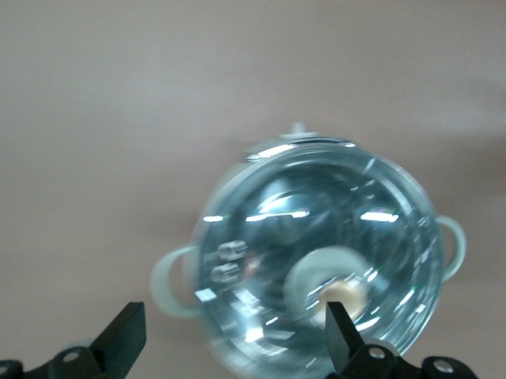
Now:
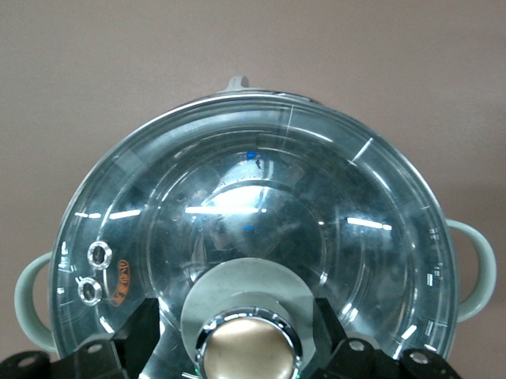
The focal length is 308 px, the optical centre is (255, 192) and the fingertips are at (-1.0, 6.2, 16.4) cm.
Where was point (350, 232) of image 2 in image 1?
[364, 225]
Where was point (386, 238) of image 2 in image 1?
[393, 228]
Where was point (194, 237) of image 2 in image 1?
[271, 232]
